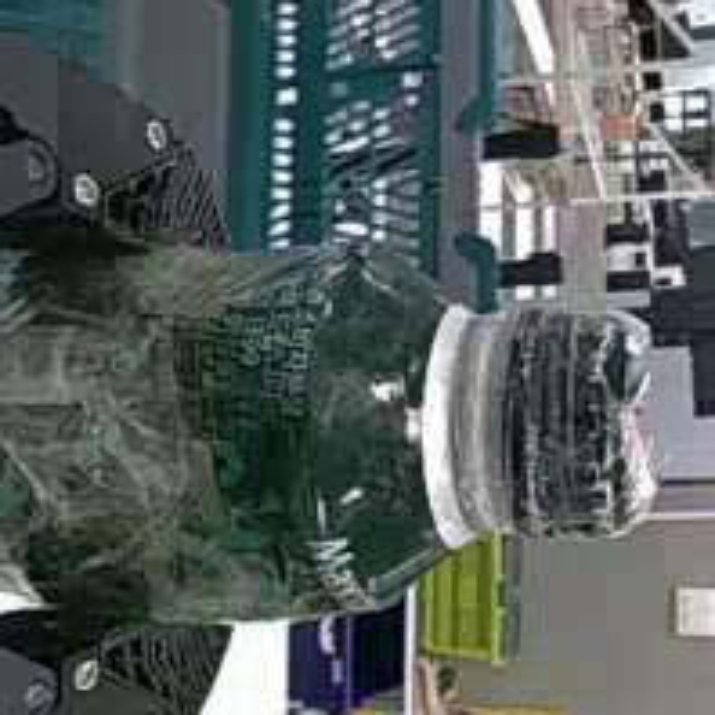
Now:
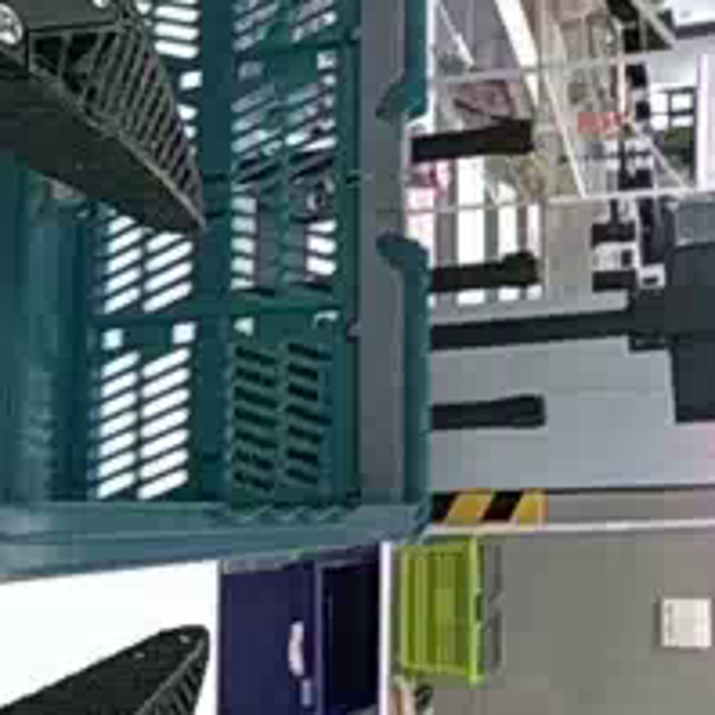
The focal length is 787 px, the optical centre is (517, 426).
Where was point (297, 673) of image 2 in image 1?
[328, 652]
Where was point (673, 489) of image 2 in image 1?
[689, 482]
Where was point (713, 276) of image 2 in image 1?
out of view
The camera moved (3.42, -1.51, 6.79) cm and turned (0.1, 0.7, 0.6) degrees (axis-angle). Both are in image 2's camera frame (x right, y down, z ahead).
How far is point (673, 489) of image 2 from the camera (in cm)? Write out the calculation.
Match in image 1: (689, 482)
Lens distortion: small
Without the rotation = (689, 482) rotated by (-0.1, -0.7, -0.6) degrees = (680, 481)
Disparity in y = 481 - 489 = -8 px, too small to triangulate
Depth ≈ 210.8 cm
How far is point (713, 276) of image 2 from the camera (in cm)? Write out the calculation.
Match in image 1: out of view, so can't triangulate
Depth ≈ 139.4 cm
